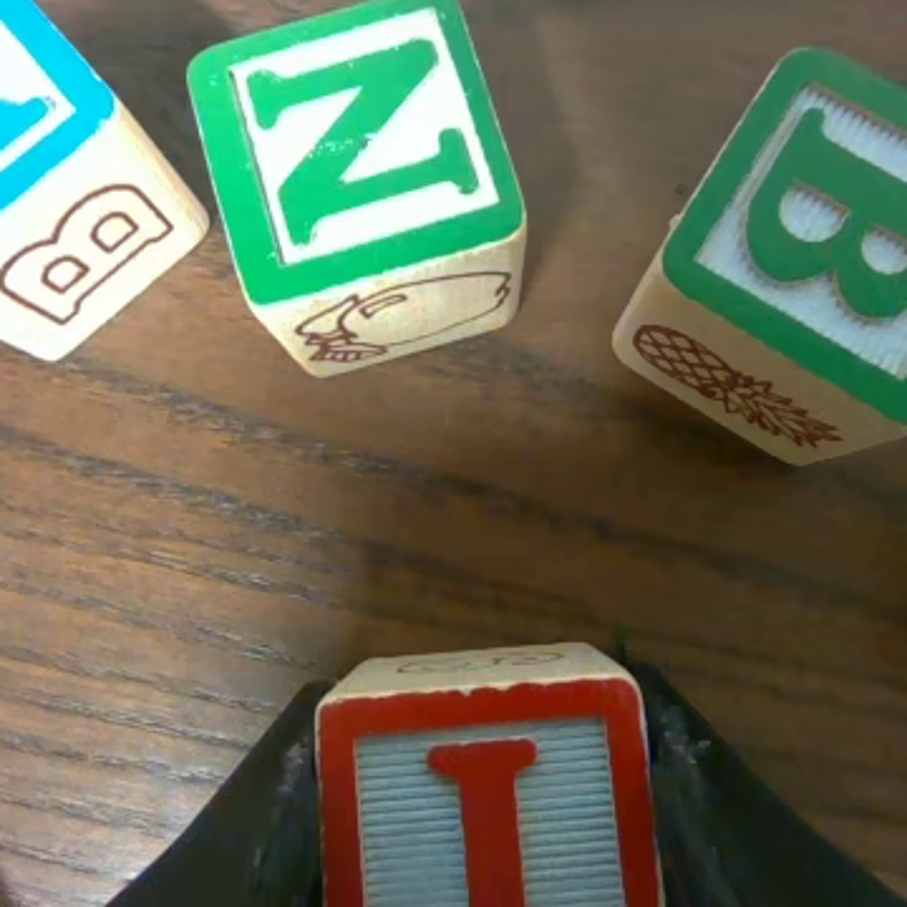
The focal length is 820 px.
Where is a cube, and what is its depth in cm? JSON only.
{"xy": [371, 202], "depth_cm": 8.4}
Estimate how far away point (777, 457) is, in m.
0.107
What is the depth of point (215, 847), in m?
0.063
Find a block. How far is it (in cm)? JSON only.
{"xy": [817, 301], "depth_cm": 8.1}
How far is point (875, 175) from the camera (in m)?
0.082
